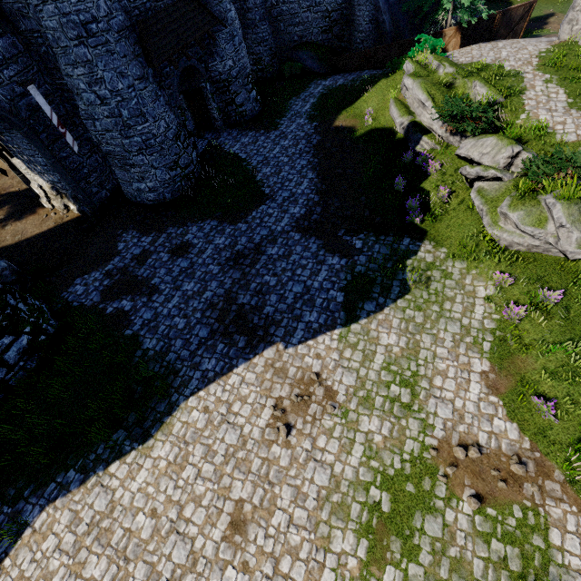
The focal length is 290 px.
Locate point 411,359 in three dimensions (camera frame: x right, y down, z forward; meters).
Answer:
(3.85, 2.18, 9.23)

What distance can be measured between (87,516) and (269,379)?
19.9 feet

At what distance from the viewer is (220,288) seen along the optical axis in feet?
39.2

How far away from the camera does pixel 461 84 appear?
570 inches

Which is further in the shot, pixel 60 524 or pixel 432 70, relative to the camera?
pixel 432 70

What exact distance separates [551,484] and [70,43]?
20.8 metres

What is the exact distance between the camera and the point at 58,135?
1383 centimetres

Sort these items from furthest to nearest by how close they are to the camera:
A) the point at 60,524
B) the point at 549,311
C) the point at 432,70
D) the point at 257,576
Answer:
the point at 432,70 > the point at 549,311 > the point at 60,524 > the point at 257,576

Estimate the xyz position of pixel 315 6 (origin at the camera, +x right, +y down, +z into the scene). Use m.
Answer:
(1.88, -21.39, 21.91)

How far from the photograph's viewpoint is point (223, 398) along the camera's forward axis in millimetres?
9266

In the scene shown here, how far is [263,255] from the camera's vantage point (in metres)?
12.8

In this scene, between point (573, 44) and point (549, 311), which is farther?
point (573, 44)

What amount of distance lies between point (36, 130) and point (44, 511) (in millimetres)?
14916

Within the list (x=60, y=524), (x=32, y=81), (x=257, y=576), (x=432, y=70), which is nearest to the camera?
(x=257, y=576)

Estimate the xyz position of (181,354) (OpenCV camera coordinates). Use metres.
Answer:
(-4.00, 2.34, 10.61)

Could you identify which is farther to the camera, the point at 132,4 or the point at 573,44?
the point at 573,44

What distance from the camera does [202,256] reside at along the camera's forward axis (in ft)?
43.8

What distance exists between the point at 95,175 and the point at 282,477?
17.4 meters

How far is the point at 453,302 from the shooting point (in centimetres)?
1014

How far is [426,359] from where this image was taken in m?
9.16

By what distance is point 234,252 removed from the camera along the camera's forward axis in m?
13.2

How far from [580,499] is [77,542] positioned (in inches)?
497

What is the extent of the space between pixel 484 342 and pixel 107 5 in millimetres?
18144
